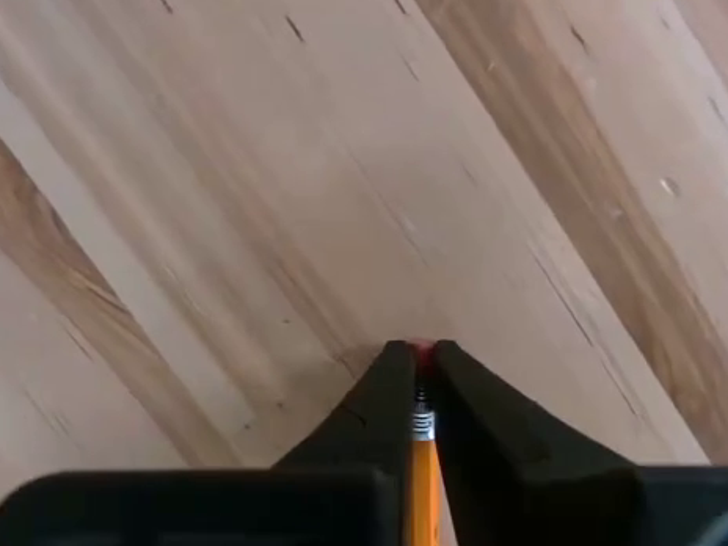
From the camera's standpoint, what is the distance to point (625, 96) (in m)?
0.099

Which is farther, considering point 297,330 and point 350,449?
point 297,330

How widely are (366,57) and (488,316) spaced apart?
57mm

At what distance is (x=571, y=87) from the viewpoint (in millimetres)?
99

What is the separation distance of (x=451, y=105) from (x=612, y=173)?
3.5 cm

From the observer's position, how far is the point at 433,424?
96mm

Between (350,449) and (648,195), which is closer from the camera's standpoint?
(350,449)

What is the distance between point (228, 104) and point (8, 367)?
0.072m

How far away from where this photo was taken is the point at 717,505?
0.114 feet

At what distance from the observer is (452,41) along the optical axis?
9.8 cm

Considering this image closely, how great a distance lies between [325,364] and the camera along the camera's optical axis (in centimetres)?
10.7

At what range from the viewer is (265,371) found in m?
0.107

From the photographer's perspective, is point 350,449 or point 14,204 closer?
point 350,449

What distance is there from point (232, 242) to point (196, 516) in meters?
0.074

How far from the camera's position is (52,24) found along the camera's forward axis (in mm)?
100

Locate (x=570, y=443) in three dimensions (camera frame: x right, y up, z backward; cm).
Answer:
(2.6, -2.1, -6.3)

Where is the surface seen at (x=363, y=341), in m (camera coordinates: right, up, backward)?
(0.000, -0.014, -0.106)
